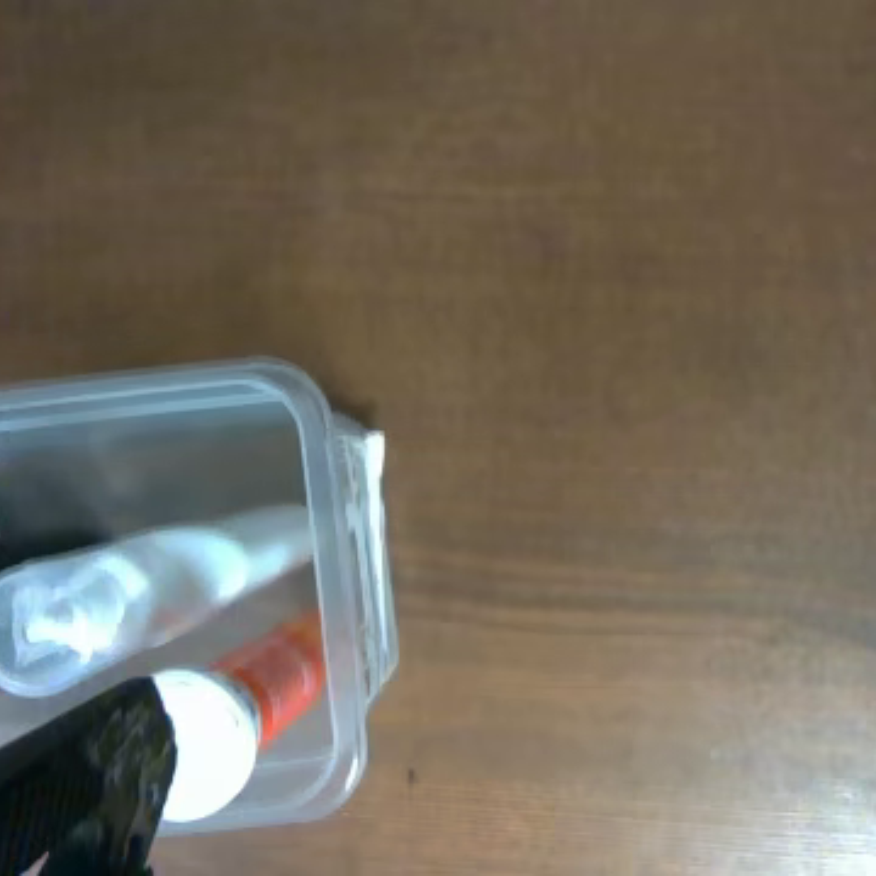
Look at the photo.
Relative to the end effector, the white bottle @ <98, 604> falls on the left.
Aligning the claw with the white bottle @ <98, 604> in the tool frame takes 11.7 centimeters left and 5.3 centimeters down.
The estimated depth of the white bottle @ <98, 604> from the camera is 20.3 centimeters.
